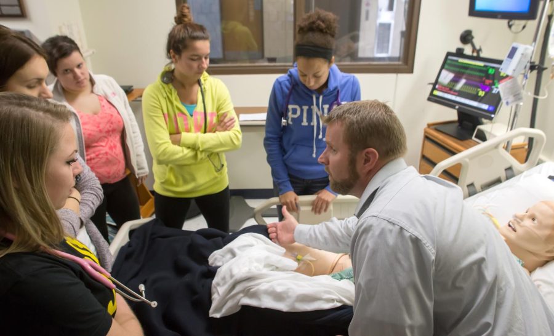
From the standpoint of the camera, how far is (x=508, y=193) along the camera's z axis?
1966mm

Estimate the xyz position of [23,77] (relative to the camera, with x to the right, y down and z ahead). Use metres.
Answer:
(-0.91, -0.32, 1.34)

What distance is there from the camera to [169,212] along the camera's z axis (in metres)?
2.02

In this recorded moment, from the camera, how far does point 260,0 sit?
3.12 metres

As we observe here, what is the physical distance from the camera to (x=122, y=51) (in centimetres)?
311

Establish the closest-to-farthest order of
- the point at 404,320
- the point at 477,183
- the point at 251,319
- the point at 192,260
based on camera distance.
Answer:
1. the point at 404,320
2. the point at 251,319
3. the point at 192,260
4. the point at 477,183

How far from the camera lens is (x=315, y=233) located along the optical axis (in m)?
1.61

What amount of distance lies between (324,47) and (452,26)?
1874mm

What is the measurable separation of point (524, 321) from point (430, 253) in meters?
0.35

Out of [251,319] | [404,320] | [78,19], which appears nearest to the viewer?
[404,320]

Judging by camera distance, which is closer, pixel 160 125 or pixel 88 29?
pixel 160 125

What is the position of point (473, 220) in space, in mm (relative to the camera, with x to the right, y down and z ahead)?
(550, 146, 1049)

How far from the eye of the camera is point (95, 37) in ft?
10.1

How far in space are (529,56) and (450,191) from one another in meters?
1.62

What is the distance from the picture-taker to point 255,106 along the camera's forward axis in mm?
3270

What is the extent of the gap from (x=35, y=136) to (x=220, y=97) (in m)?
1.27

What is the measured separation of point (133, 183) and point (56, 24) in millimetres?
1261

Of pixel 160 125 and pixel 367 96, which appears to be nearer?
pixel 160 125

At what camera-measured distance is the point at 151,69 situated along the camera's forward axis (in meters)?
3.16

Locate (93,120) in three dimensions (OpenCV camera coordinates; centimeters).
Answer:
(-91, -24, 185)

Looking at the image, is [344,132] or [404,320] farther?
[344,132]

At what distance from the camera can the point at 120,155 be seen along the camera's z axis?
1.99 meters

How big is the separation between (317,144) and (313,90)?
0.27 m
